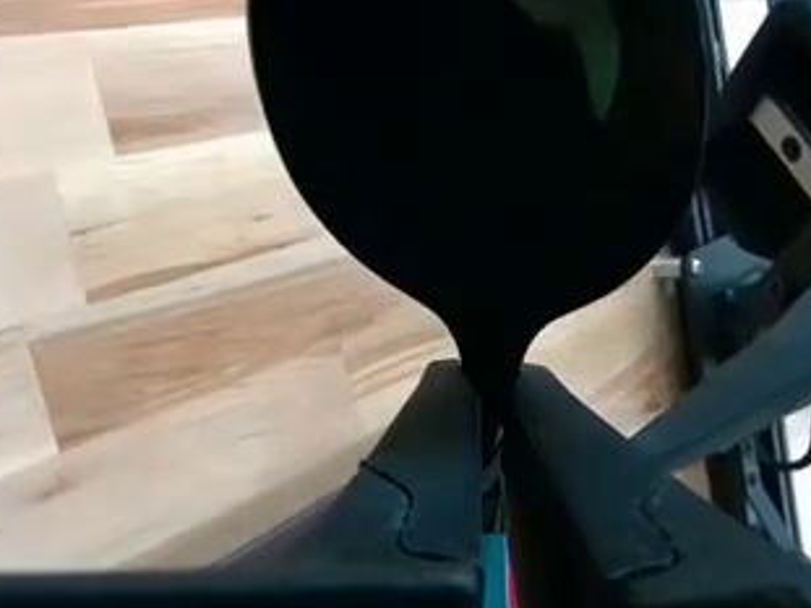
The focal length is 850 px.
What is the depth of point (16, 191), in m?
0.27
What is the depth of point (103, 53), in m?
0.29
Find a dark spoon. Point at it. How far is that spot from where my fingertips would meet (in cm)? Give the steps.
Where the fingertips would meet: pixel (503, 411), depth: about 11.0 cm
Dark spoon: pixel (491, 136), depth: about 9.2 cm
Ahead = object depth - fingertip depth = 9.2 - 11.0 = -1.8 cm
Right of the fingertips: about -0.3 cm
Down from the fingertips: about -3.3 cm
Total distance = sqrt(ahead^2 + right^2 + down^2) = sqrt((-1.8)^2 + (-0.3)^2 + (-3.3)^2) = 3.8 cm
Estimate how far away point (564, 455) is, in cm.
7.9
